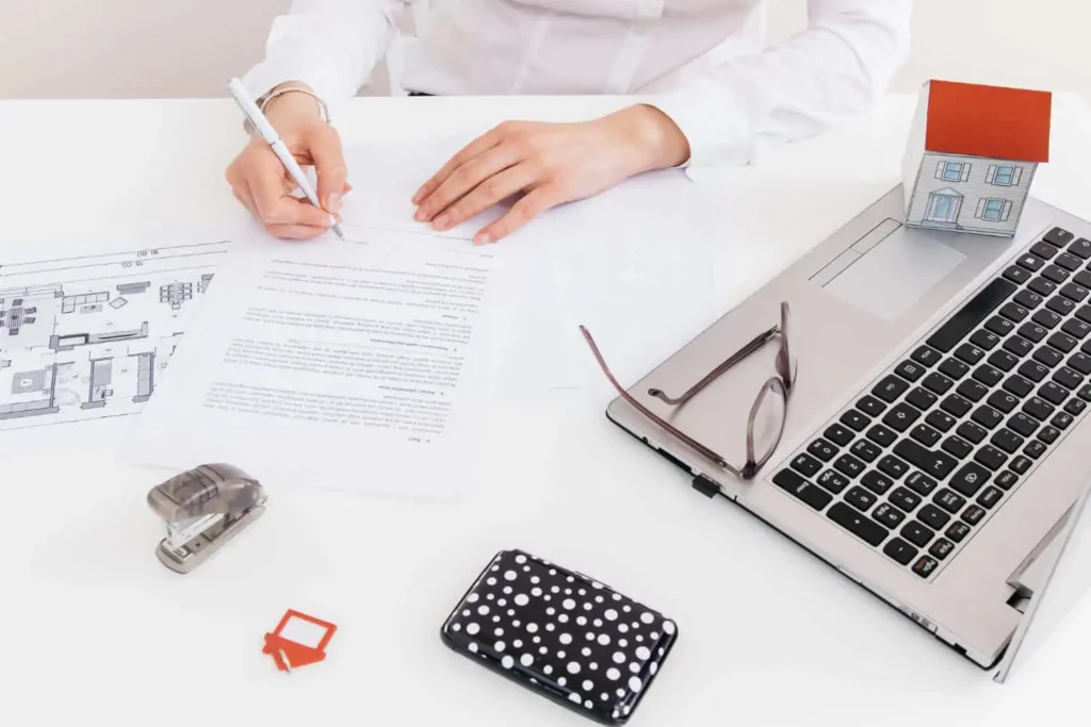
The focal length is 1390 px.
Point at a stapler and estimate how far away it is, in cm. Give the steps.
Position in the image: (205, 512)
Endpoints: (155, 551), (248, 475)
Size in the image = sqrt((248 - 155)**2 + (551 - 475)**2) = 120 px
Real size ~ 6.6 cm
Distance = focal length * real size / size in the image = 1390 * 6.6 / 120 = 76.5 cm
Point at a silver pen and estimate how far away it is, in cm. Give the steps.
Position in the image: (276, 145)
Endpoints: (230, 81), (343, 238)
Size in the image = sqrt((343 - 230)**2 + (238 - 81)**2) = 193 px
Real size ~ 12.7 cm
Distance = focal length * real size / size in the image = 1390 * 12.7 / 193 = 91.5 cm
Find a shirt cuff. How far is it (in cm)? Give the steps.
Position in the image: (709, 127)
Endpoints: (680, 87), (736, 168)
Size in the image = sqrt((736 - 680)**2 + (168 - 87)**2) = 98 px
Real size ~ 7.2 cm
Distance = focal length * real size / size in the image = 1390 * 7.2 / 98 = 102.1 cm
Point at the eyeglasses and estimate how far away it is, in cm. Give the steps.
Position in the image: (759, 412)
Endpoints: (619, 395), (786, 399)
Size in the image = sqrt((786 - 619)**2 + (399 - 395)**2) = 167 px
Real size ~ 9.8 cm
Distance = focal length * real size / size in the image = 1390 * 9.8 / 167 = 81.6 cm
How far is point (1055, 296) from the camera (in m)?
0.879
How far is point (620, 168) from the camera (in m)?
0.984
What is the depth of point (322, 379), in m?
0.845
